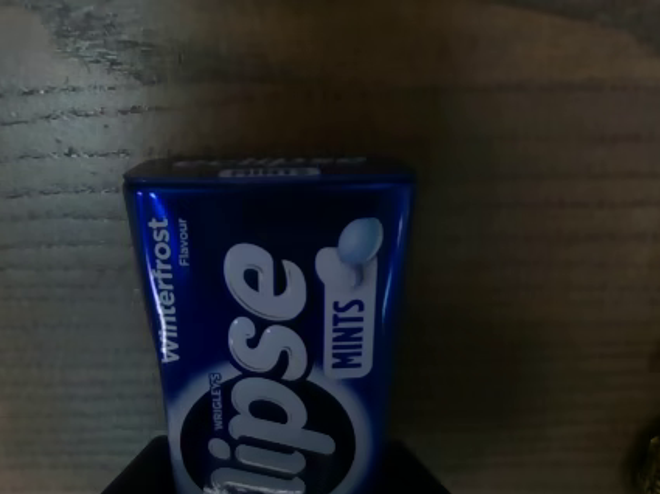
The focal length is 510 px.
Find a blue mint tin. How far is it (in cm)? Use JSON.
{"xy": [278, 311], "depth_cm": 6.8}
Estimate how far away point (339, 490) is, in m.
0.07
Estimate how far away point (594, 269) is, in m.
0.09
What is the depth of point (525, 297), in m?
0.10
